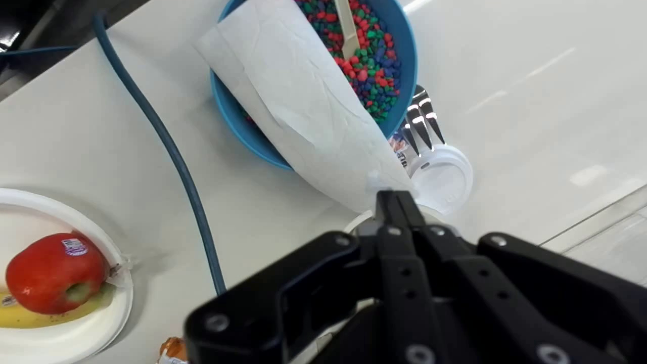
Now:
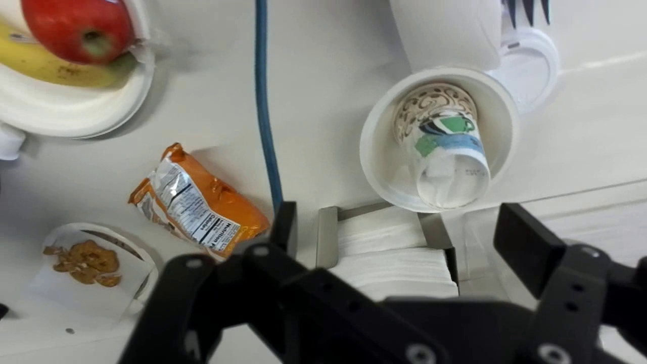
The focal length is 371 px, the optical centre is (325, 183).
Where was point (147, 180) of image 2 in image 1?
out of view
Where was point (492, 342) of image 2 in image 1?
on the gripper
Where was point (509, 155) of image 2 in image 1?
hidden
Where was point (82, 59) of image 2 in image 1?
[69, 308]
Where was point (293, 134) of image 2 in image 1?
hidden
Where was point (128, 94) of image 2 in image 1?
[116, 309]
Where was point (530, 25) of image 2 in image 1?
[430, 148]
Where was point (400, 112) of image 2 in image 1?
hidden
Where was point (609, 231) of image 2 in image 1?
hidden
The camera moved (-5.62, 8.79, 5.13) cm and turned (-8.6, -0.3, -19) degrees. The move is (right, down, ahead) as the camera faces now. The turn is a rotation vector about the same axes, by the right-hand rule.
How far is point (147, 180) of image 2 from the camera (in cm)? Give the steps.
Same point in image 1: out of view, so can't triangulate
Estimated depth ≈ 43.9 cm
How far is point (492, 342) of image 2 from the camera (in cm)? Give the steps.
Same point in image 1: it moves with the camera, so can't triangulate
Estimated depth ≈ 8.3 cm
